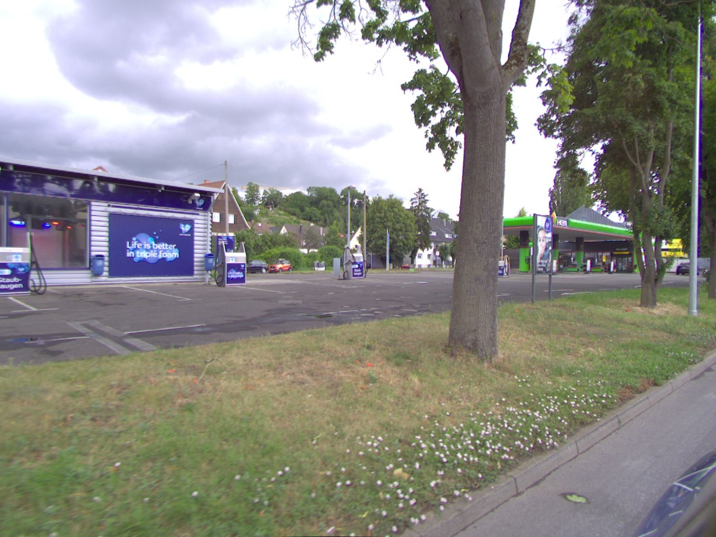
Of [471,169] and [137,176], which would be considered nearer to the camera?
[471,169]

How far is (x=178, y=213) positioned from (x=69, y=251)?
17.8 feet

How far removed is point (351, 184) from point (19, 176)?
1506 cm

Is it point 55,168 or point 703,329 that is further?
point 55,168

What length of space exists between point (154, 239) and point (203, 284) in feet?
9.42

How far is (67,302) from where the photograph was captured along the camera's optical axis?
462 inches

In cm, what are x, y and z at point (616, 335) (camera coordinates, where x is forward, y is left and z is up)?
(809, -451, -114)

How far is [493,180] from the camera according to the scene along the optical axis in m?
5.46

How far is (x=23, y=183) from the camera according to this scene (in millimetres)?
14104

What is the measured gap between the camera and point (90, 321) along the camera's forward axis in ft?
28.9

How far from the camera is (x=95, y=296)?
13.3 meters

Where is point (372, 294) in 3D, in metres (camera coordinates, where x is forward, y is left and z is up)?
(15.60, -0.48, -0.86)

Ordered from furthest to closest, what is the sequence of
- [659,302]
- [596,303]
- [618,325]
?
[659,302], [596,303], [618,325]

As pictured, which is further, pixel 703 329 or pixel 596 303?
pixel 596 303

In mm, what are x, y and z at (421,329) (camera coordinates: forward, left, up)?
(6692, -935, -869)

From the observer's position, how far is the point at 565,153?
12.8 m

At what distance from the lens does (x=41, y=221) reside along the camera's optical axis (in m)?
16.8

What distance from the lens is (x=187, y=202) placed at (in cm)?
1863

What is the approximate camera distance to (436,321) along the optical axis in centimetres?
751

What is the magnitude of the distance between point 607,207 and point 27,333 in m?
22.0

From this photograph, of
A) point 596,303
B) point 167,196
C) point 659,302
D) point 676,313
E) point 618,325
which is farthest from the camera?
point 167,196

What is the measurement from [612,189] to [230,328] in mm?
17933

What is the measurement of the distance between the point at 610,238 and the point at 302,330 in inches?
2636
